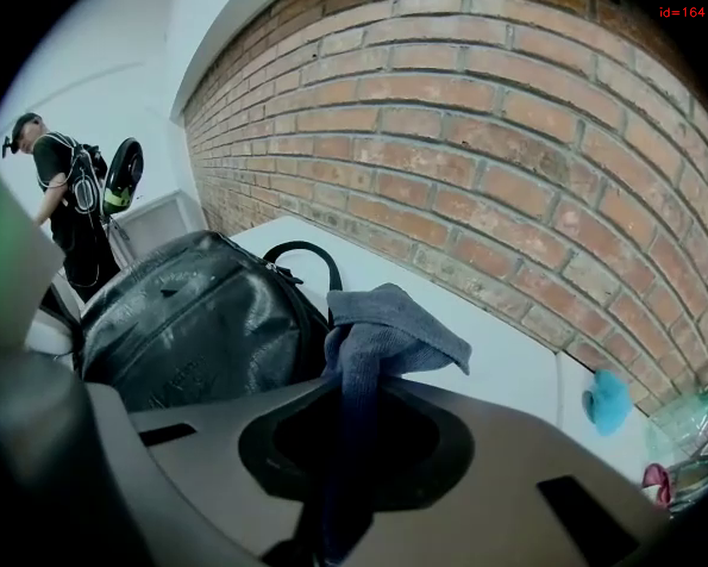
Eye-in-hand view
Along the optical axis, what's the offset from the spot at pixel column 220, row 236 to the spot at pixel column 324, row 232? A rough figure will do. Approximately 10 inches.
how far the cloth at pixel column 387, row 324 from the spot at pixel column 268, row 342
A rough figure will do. About 4 inches apart.
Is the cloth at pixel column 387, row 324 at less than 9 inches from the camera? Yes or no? Yes.
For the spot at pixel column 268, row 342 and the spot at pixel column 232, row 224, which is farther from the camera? The spot at pixel column 232, row 224, it's more distant.
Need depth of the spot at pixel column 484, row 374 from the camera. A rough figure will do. 8 inches or so.
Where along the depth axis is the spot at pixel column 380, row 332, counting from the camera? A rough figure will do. The spot at pixel column 380, row 332 sits about 4 inches away.
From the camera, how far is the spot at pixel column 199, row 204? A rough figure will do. 60 inches.
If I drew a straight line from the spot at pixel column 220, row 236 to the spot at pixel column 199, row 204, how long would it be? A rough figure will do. Roughly 86 inches.
